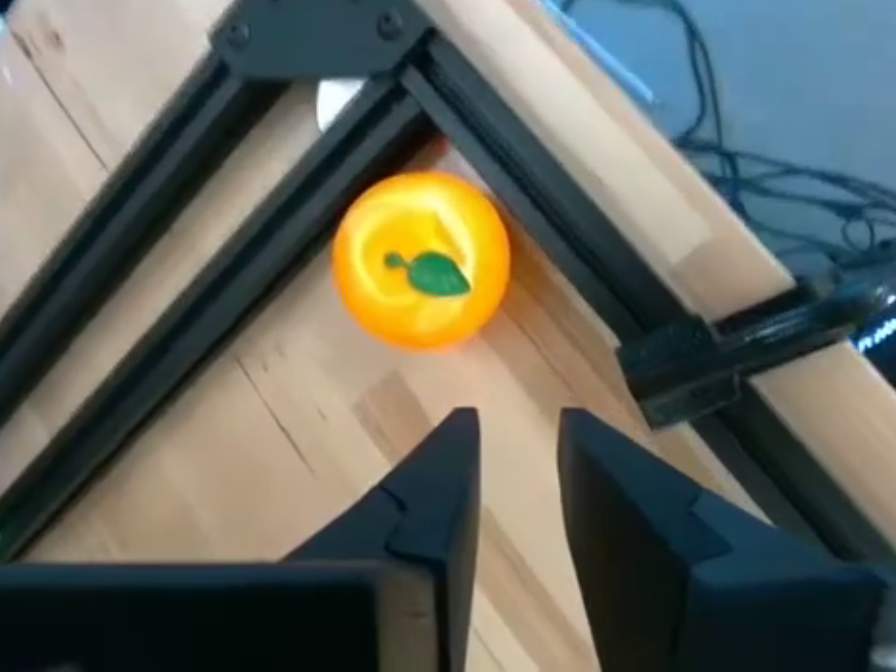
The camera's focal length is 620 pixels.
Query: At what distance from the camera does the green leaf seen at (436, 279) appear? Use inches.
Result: About 6in
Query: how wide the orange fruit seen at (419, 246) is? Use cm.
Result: About 5cm
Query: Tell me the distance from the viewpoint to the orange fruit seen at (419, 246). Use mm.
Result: About 166mm
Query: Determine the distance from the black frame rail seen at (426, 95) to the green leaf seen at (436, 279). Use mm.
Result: About 62mm
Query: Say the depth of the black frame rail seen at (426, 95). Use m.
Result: About 0.19m
